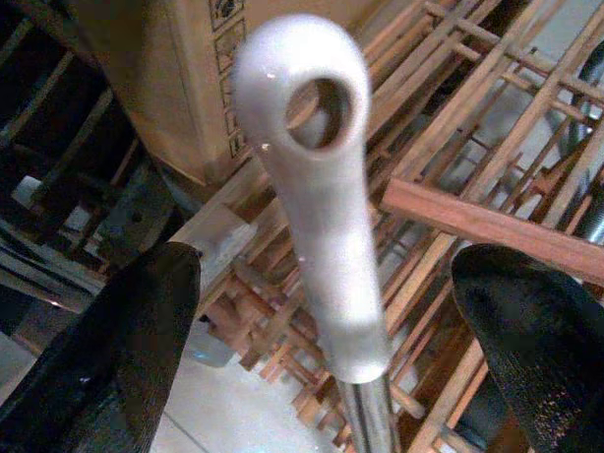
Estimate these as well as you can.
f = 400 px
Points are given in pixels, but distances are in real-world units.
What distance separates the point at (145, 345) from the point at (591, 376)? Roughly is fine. 7 centimeters
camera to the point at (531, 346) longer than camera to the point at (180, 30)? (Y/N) N
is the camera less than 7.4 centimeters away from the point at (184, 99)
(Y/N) N
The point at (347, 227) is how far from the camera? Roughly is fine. 8 centimeters
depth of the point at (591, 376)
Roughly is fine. 6 centimeters
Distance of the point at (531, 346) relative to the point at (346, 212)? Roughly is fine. 4 centimeters
